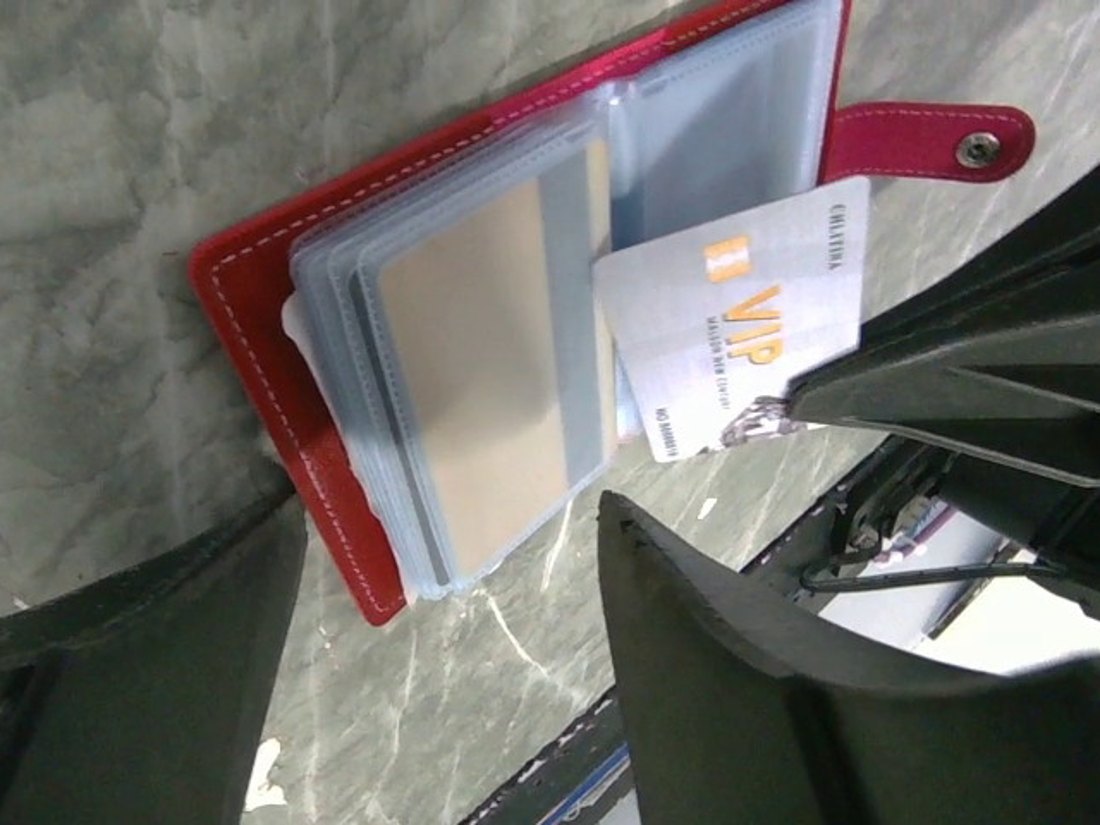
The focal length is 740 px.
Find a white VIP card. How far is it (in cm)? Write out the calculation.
Pixel: (733, 296)
Endpoints: (625, 366), (859, 292)
Apparent size = sqrt((859 - 625)**2 + (366 - 292)**2) = 245 px
Actual size ~ 5.3 cm
Distance = focal length * actual size / apparent size = 740 * 5.3 / 245 = 16.0 cm
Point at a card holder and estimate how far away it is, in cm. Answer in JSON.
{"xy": [688, 69], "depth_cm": 14.5}
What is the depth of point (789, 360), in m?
0.18
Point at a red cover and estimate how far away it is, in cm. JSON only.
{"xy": [243, 258], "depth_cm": 11.4}
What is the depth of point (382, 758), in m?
0.23
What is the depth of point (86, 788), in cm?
6.7
